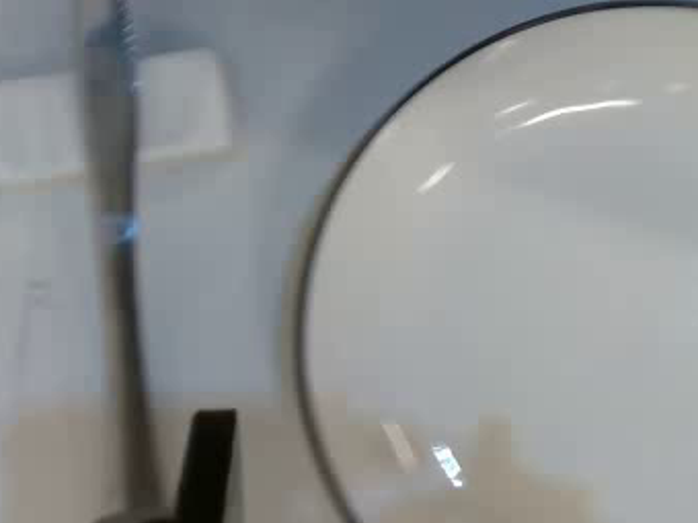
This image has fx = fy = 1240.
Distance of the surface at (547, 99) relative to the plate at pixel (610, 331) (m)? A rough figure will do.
The real-world distance between the plate at pixel (610, 331) and the surface at (547, 99) is approximately 0.07m.
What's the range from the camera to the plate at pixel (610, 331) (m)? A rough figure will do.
The z-distance from the camera to the plate at pixel (610, 331) is 0.35m.
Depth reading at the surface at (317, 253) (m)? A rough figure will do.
The depth at the surface at (317, 253) is 0.34m.
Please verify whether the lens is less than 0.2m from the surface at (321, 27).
no
